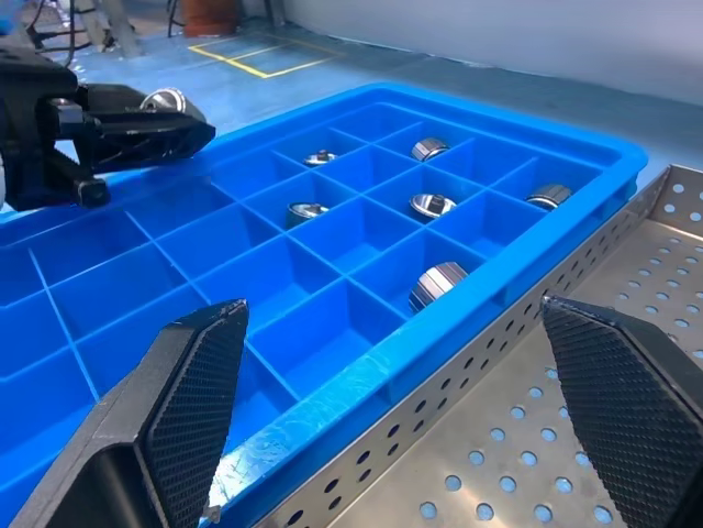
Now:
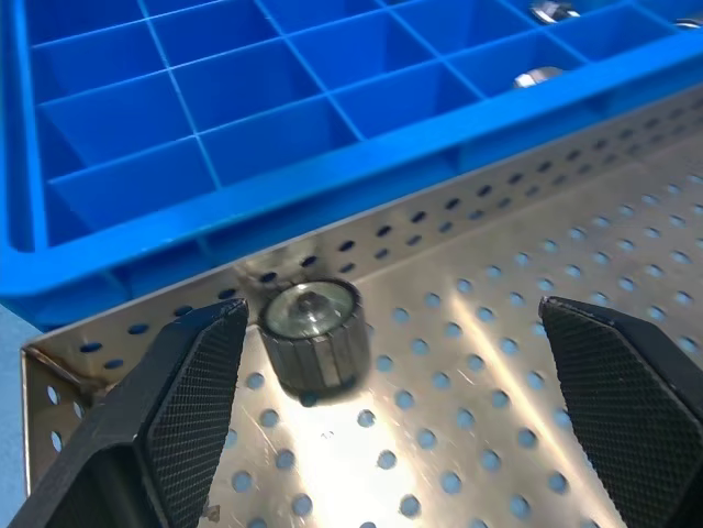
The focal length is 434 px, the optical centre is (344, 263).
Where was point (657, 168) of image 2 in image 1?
hidden
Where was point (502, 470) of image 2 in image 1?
out of view
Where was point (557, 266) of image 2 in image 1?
[529, 447]
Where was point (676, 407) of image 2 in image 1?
on the gripper
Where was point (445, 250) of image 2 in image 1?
[414, 461]
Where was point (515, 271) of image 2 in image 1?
[491, 466]
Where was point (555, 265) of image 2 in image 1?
[527, 447]
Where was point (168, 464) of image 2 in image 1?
on the gripper
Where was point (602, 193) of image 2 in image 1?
[542, 351]
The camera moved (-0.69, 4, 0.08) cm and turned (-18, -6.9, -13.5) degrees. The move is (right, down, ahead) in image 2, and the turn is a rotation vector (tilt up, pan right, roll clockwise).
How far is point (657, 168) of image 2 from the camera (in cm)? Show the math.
Match in image 1: hidden, so can't triangulate
Depth by eye ≈ 23.4 cm
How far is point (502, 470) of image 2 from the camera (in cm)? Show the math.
Match in image 1: out of view, so can't triangulate
Depth by eye ≈ 15.6 cm
